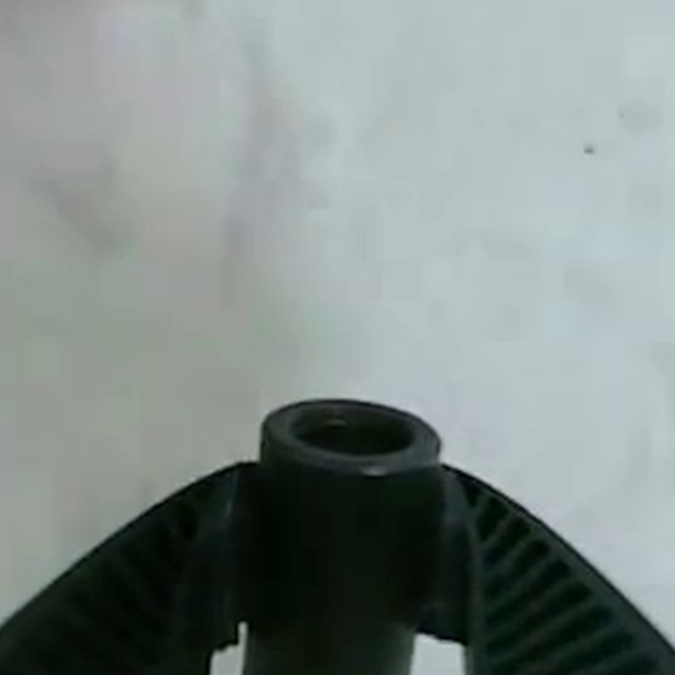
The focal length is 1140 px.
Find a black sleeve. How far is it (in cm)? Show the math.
Location: (342, 582)
Endpoints: (253, 579), (443, 592)
Span in pixels = √((443 − 253)² + (592 − 579)²) = 190 px
Physical span ≈ 2.0 cm
Distance from the camera = focal length × physical span / span in pixels = 1140 × 2.0 / 190 = 12.0 cm
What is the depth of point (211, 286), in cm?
15.9
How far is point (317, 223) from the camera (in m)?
0.16
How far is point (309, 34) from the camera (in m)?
0.16
